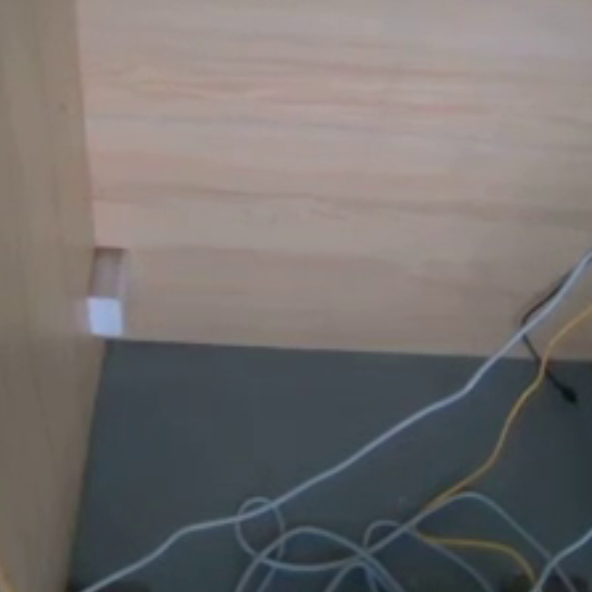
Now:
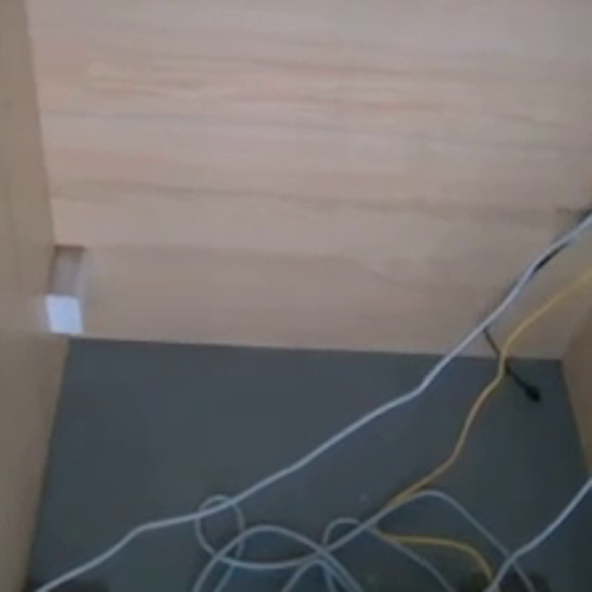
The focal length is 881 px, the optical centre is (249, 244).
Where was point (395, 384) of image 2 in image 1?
[437, 386]
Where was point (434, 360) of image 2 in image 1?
[479, 362]
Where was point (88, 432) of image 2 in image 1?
[128, 433]
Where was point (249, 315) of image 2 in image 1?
[287, 317]
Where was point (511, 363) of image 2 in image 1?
[550, 365]
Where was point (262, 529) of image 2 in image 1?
[303, 531]
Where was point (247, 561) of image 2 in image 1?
[288, 563]
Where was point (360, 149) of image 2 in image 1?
[405, 151]
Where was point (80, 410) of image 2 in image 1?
[120, 412]
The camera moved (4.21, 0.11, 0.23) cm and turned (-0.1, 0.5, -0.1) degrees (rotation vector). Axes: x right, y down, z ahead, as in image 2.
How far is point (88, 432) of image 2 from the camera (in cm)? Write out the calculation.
Match in image 1: (128, 433)
Lens distortion: small
With the camera's turn undone = (128, 433) rotated by (0.1, -0.5, 0.1) degrees = (120, 431)
Disparity in x = 120 - 88 = 32 px
Pixels from centre = 120 - 249 = -129 px
Depth = (focal length × move right - pixels from centre × move ahead) / disparity = (881 × 4.21 - (-129) × 0.23) / 32 = (3709.01 - (-29.67)) / 32 = 3738.68 / 32 = 116.8 cm
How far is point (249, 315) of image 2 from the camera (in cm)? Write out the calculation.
Match in image 1: (287, 317)
Lens distortion: small
With the camera's turn undone = (287, 317) rotated by (0.1, -0.5, 0.1) degrees = (279, 315)
Disparity in x = 279 - 249 = 30 px
Pixels from centre = 279 - 249 = 30 px
Depth = (focal length × move right - pixels from centre × move ahead) / disparity = (881 × 4.21 - 30 × 0.23) / 30 = (3709.01 - 6.9) / 30 = 3702.11 / 30 = 123.4 cm
